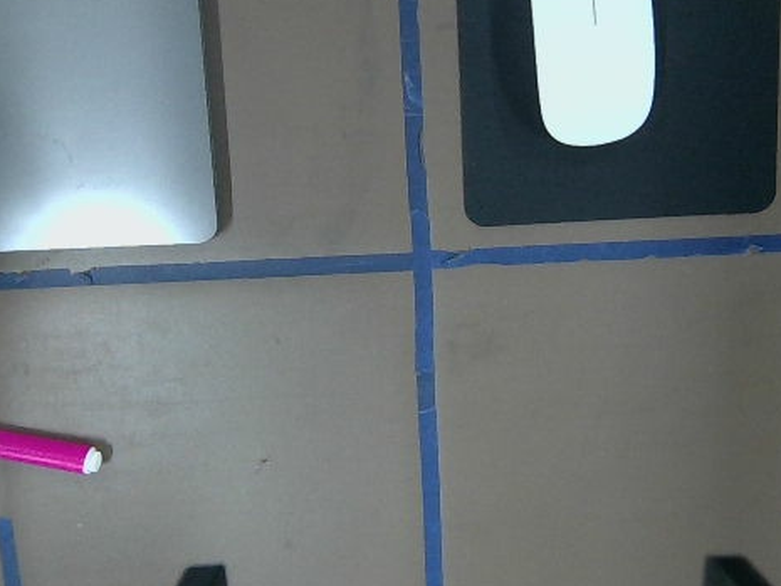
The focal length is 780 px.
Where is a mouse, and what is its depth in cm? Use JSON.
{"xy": [592, 4], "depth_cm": 37.4}
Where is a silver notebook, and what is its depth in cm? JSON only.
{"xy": [36, 99], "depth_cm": 40.0}
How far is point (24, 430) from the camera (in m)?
0.440
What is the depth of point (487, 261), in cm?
42.1
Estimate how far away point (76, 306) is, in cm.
42.7
